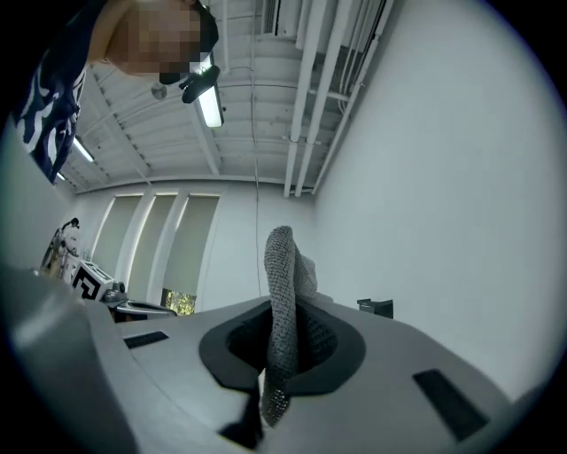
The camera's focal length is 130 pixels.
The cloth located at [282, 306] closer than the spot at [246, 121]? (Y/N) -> Y.
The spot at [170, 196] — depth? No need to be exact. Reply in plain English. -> Its depth is about 2.3 m.
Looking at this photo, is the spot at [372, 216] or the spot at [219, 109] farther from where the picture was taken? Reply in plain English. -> It's the spot at [219, 109].
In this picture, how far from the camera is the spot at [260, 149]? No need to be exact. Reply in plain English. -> The spot at [260, 149] sits about 2.0 m away.
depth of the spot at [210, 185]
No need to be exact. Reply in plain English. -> Estimated at 2.4 m.
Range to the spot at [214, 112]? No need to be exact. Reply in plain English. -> The depth is 1.1 m.
